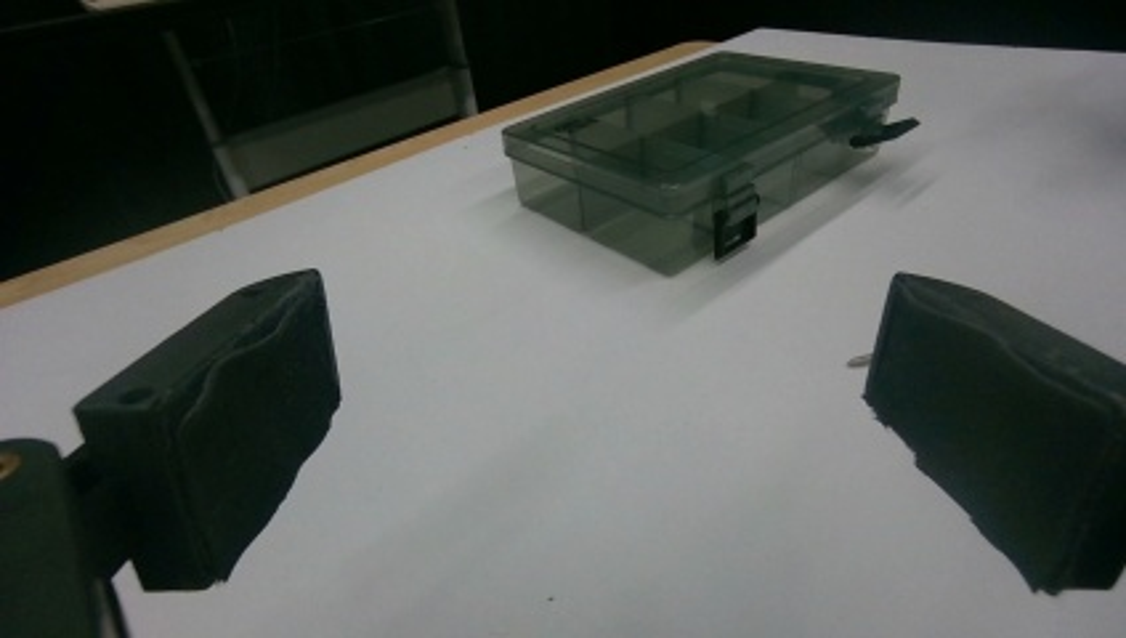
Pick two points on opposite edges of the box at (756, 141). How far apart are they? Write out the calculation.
Actual size ≈ 20.4 cm
Endpoints: (549, 215), (896, 92)
Size in pixels = √((896 − 549)² + (215 − 92)²) = 368 px
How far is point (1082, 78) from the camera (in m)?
0.42
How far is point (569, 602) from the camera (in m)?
0.15
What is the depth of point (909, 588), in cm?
14.4
